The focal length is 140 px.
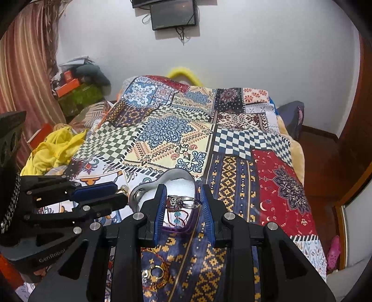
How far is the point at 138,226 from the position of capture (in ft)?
0.226

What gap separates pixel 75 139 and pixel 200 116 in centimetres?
54.8

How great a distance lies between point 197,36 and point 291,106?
104.3cm

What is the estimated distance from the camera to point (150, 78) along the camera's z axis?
62.3cm

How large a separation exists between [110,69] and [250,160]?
5.693 feet

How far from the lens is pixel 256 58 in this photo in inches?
36.51

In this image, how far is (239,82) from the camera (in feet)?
3.748

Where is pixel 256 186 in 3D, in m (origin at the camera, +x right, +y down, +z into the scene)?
(0.121, 0.054, 0.205)

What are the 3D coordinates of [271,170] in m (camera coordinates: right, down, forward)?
(0.174, 0.032, 0.236)

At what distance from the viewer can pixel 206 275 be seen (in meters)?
0.122

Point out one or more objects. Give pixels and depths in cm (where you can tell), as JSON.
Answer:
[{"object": "blanket", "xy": [232, 186], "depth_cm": 21.5}, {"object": "stone", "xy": [174, 201], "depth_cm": 13.8}, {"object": "yellow cloth", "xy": [55, 146]}, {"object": "dark screen", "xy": [173, 13]}]

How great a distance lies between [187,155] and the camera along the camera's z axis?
277 mm

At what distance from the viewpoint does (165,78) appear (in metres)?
0.692

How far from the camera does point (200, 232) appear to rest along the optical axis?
6.70 inches

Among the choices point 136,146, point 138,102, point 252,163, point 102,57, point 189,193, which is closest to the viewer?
point 189,193

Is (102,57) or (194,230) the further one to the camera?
(102,57)

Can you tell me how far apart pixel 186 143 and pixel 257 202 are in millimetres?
177
